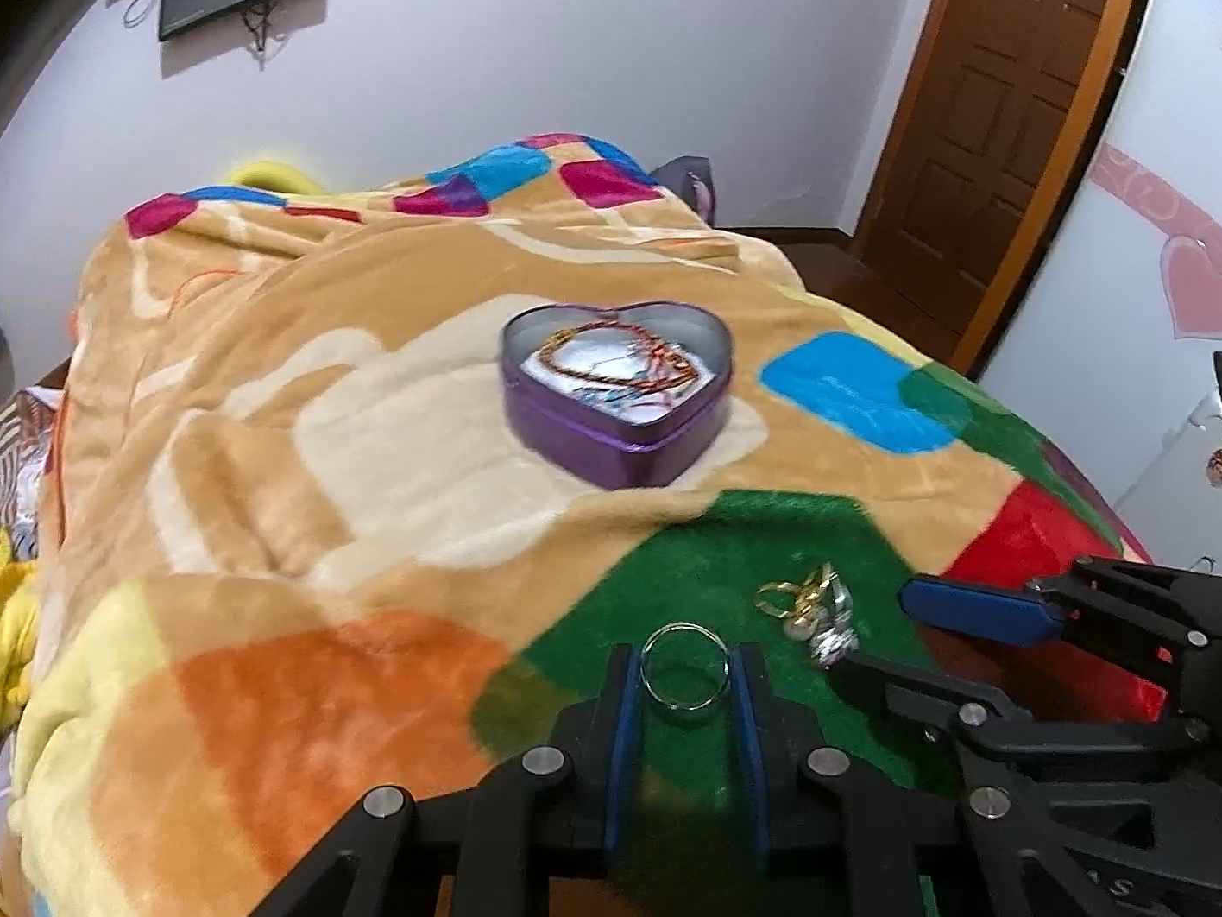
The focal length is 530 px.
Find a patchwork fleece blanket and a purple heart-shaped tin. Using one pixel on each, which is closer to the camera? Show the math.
Patchwork fleece blanket: at (315, 580), depth ≈ 14.4 cm
Purple heart-shaped tin: at (607, 452), depth ≈ 18.3 cm
Depths: 14.4 < 18.3
Answer: patchwork fleece blanket
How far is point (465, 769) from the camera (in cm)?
10.5
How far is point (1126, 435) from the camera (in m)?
0.819
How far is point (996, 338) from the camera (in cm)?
101.3
